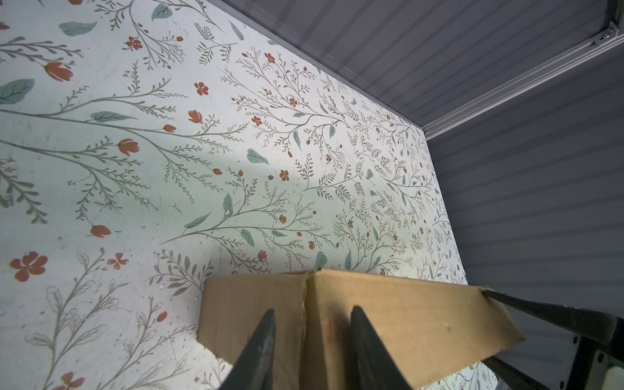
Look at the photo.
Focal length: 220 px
Give the 3D distance separating the box at (x=405, y=320) and point (x=371, y=65). (in centimeters)

54.7

Which is the far one, point (x=153, y=250) or the box at (x=405, y=320)?

point (x=153, y=250)

the depth at point (x=177, y=77) in centimeters?

25.2

I'd like to know which is nearer the camera: point (x=177, y=121) or point (x=260, y=294).

point (x=260, y=294)

Estimate how far from the lens point (x=371, y=65) is. (in centimeters)

52.2

Quick one: point (x=169, y=149) nearer the lens than point (x=452, y=268)?

yep

What distance separates point (x=153, y=250) from point (x=452, y=268) in centimeters?

67.7

